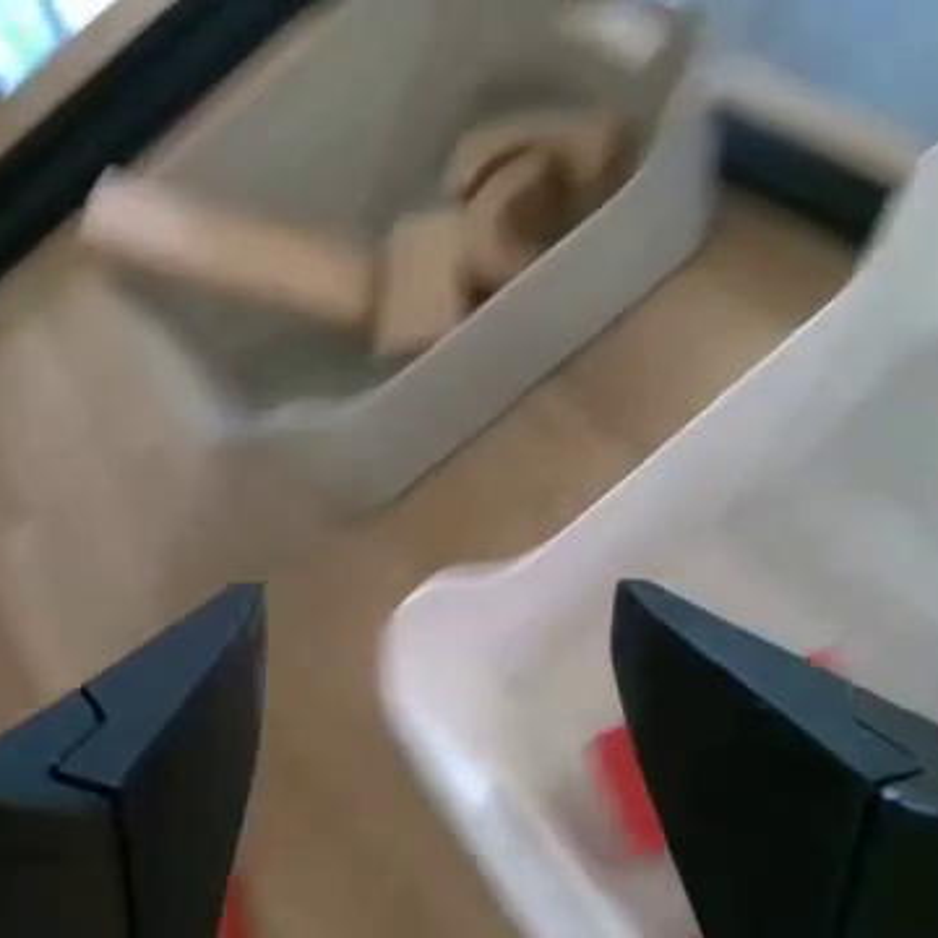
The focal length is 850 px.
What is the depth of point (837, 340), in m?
0.224
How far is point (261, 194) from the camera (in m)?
0.361
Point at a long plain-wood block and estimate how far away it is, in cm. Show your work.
Pixel: (162, 233)
Edges: (86, 209), (374, 291)
Span in the image = sqrt((374 - 86)^2 + (291 - 209)^2) = 299 px
Physical span ≈ 11.1 cm
Depth = focal length * physical span / span in the image = 850 * 11.1 / 299 = 31.6 cm
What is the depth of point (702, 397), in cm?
28.1
